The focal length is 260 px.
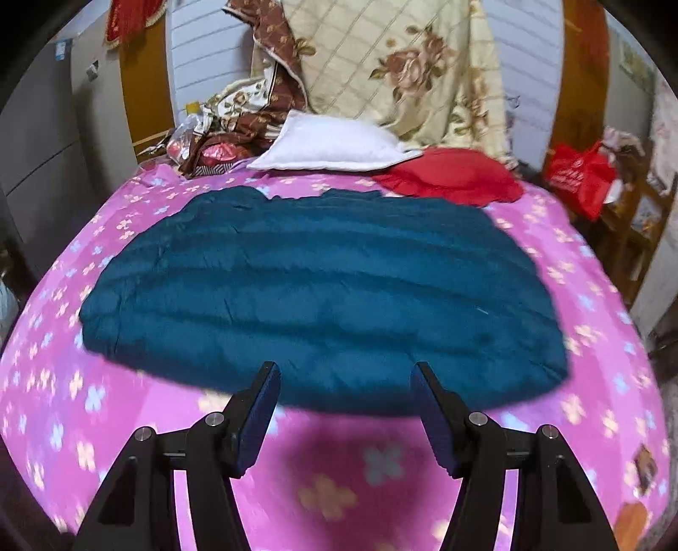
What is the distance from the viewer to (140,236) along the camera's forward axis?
10.47 inches

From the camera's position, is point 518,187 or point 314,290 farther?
point 518,187

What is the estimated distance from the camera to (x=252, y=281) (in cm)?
21.5

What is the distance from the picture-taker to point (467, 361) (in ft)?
0.63

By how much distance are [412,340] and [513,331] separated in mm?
104

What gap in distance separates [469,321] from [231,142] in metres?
0.88

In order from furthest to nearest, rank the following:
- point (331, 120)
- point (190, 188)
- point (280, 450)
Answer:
1. point (331, 120)
2. point (190, 188)
3. point (280, 450)

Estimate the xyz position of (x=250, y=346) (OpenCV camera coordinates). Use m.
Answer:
(-0.069, 0.035, 0.190)

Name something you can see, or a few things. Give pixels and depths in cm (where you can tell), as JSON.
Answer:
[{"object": "red bag", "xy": [581, 176]}, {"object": "white pillow", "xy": [335, 146], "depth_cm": 57.9}, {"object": "floral quilt", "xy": [398, 72]}, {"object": "red cloth", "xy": [454, 176], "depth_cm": 50.2}]

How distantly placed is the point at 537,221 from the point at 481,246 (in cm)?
40.9

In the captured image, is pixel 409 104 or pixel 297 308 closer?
pixel 297 308

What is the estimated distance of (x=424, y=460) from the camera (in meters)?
0.19

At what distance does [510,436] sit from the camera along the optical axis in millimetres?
63

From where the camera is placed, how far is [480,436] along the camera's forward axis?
62 mm

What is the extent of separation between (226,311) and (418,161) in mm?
531

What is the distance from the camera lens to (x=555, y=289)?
33.7 centimetres

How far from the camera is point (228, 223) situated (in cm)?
27.3

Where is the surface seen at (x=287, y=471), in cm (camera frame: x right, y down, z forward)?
(-4.6, 14.6, 18.5)
